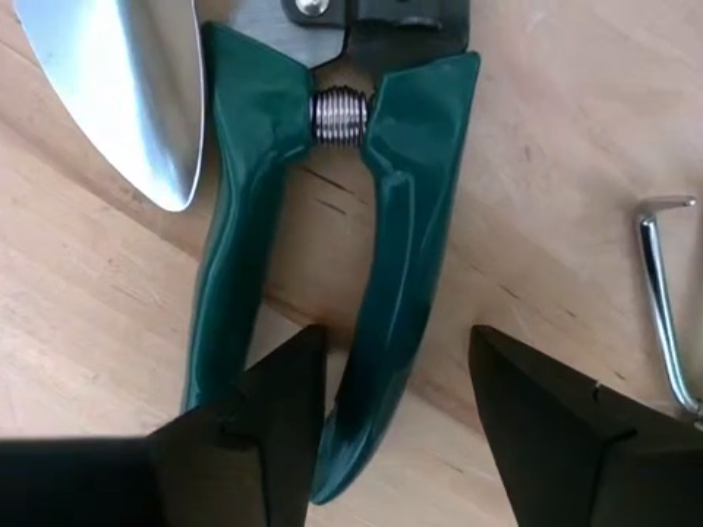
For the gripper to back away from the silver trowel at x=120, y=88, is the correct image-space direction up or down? down
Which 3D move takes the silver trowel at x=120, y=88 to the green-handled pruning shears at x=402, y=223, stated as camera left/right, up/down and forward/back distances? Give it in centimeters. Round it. 5 cm right, 3 cm down and 0 cm forward
